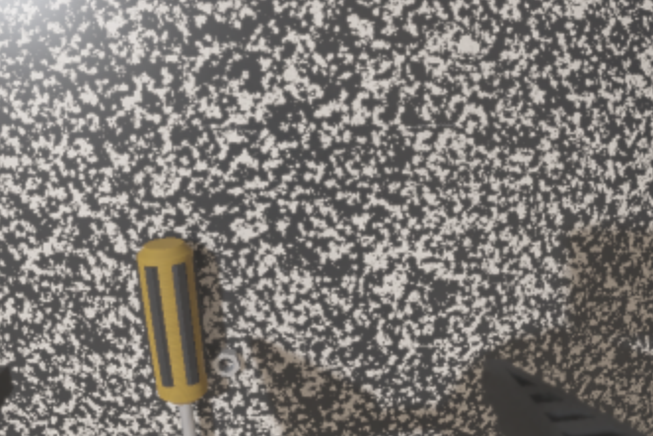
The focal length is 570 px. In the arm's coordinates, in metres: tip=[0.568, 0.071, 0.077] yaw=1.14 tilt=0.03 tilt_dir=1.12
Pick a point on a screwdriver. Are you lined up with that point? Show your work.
Screwdriver: at (174, 334)
Spot straight below the gripper: (249, 242)
Gap right in the image ≈ -0.027 m
Gap up in the image ≈ -0.026 m
Image right, in the arm's axes = (cos(yaw), sin(yaw)) = (cos(1.14), sin(1.14)) = (0.418, 0.909)
Image up, in the arm's axes = (-sin(yaw), cos(yaw)) = (-0.909, 0.418)
Move = gap right × image right + gap up × image up = -0.027 × (0.418, 0.909) + (-0.026) × (-0.909, 0.418) = (0.012, -0.035) m
Goal = tip + move = (0.568, 0.071) + (0.012, -0.035) = (0.580, 0.036) m
Length of the move = √(0.012² + (-0.035)²) = 0.037 m
Lined up (within 0.02 m)? 0.037 ≥ 0.02, so no
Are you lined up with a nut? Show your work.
Nut: at (229, 356)
Spot straight below the gripper: (249, 242)
Gap right in the image ≈ -0.009 m
Gap up in the image ≈ -0.043 m
Image right, in the arm's axes = (cos(yaw), sin(yaw)) = (cos(1.14), sin(1.14)) = (0.418, 0.909)
Image up, in the arm's axes = (-sin(yaw), cos(yaw)) = (-0.909, 0.418)
Move = gap right × image right + gap up × image up = -0.009 × (0.418, 0.909) + (-0.043) × (-0.909, 0.418) = (0.035, -0.026) m
Goal = tip + move = (0.568, 0.071) + (0.035, -0.026) = (0.603, 0.045) m
Length of the move = √(0.035² + (-0.026)²) = 0.044 m
Lined up (within 0.02 m)? 0.044 ≥ 0.02, so no
